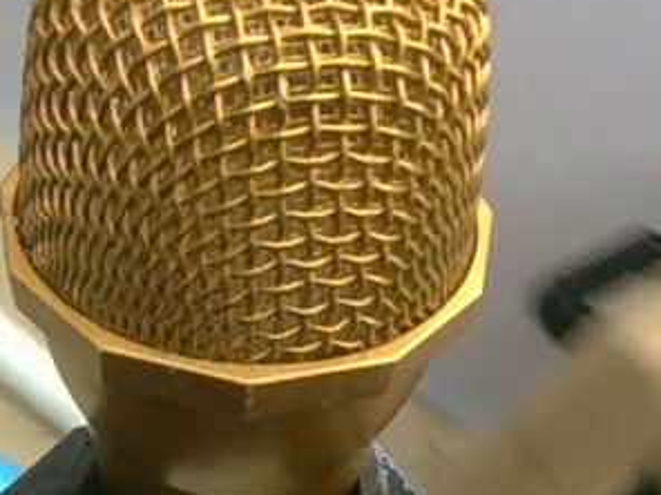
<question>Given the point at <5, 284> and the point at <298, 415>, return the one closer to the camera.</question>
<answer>The point at <298, 415></answer>
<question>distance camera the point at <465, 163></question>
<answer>9.3 centimetres</answer>
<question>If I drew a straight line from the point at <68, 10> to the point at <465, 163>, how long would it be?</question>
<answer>3.9 centimetres</answer>
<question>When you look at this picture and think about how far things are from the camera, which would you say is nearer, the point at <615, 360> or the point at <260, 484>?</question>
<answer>The point at <260, 484></answer>
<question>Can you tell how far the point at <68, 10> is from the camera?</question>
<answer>8.6 centimetres</answer>
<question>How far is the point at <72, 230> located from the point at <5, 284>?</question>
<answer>59.3 centimetres</answer>
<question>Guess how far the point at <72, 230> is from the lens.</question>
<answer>9.1 centimetres</answer>
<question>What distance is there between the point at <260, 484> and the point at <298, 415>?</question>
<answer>1.3 centimetres</answer>
